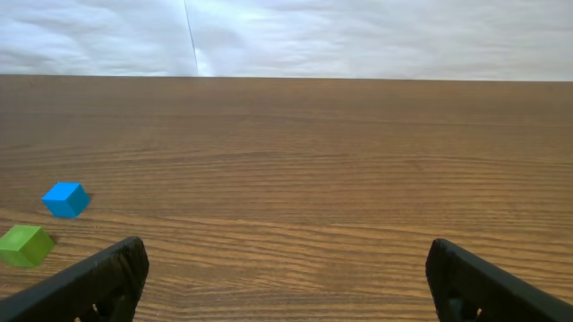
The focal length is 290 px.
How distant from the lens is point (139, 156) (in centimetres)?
39.6

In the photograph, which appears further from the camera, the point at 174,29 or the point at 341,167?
the point at 174,29

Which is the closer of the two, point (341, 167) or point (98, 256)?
point (98, 256)

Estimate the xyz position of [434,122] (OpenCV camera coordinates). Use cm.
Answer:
(23.3, -6.6, 45.5)

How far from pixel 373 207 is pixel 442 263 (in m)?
0.23

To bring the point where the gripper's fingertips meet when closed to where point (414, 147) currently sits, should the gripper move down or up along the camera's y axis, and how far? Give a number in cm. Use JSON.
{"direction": "up", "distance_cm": 5.4}

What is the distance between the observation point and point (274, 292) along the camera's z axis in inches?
9.59

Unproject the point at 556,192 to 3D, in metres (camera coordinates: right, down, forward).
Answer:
(0.309, 0.033, 0.332)

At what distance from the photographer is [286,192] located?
1.111 feet

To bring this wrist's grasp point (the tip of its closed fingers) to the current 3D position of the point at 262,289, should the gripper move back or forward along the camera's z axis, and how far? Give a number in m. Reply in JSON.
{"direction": "forward", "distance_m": 0.147}

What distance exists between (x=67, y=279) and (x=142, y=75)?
64.9cm

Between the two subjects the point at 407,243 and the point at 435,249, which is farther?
the point at 407,243

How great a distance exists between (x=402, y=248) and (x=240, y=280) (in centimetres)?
15.3

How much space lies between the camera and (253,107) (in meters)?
0.50

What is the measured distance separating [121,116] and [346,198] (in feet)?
1.29

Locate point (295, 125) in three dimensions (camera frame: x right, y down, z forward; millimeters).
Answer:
(17, -60, 455)

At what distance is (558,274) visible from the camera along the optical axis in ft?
0.83

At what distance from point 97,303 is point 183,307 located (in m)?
0.17

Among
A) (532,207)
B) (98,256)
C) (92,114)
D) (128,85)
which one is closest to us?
(98,256)

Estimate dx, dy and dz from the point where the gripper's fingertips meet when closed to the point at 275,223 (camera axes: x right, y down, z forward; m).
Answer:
(-0.010, 0.030, 0.204)

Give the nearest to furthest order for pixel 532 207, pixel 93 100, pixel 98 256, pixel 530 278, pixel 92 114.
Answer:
1. pixel 98 256
2. pixel 530 278
3. pixel 532 207
4. pixel 92 114
5. pixel 93 100

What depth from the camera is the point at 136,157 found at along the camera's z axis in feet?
1.30

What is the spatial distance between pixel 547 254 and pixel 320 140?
27.0 centimetres

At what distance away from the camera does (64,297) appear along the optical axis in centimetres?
6.6

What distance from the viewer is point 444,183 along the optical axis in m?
0.35

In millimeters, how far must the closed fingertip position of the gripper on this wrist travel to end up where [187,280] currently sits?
185

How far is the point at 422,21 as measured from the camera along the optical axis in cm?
51.5
